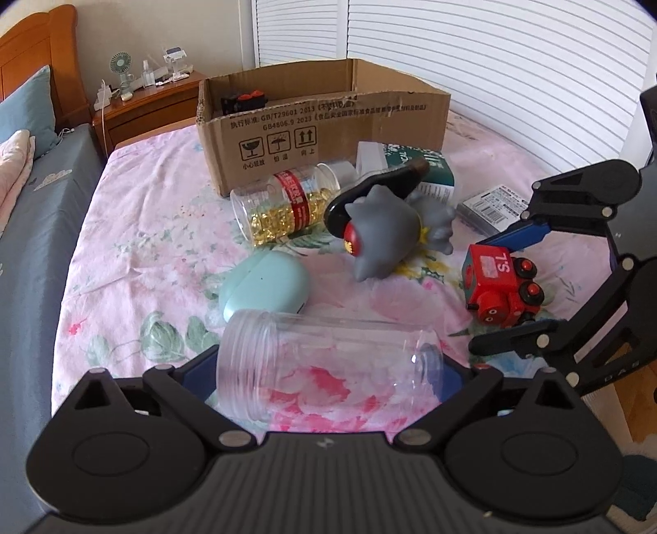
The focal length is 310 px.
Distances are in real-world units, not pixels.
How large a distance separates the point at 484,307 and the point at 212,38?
5.207ft

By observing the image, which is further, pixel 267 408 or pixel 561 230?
pixel 561 230

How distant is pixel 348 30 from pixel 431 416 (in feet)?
3.048

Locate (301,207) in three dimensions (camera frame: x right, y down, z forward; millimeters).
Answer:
(-17, -46, 204)

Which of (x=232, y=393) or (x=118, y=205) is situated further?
(x=118, y=205)

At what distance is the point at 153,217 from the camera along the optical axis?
0.820 feet

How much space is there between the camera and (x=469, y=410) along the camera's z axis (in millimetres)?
69

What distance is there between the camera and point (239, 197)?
0.192 metres

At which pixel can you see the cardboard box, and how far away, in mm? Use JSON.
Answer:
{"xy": [325, 123], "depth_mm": 243}

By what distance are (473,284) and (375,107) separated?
7.11 inches

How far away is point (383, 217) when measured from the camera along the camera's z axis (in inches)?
6.86

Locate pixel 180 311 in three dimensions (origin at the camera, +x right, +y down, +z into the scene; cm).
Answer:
(-9.6, 2.3, 18.5)

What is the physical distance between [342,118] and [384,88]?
0.191 metres

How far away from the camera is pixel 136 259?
0.702 ft

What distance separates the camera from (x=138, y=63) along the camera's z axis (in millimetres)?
927

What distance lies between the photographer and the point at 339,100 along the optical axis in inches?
9.08

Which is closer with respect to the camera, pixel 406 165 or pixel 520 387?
pixel 520 387

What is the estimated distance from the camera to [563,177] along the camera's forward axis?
6.04 inches
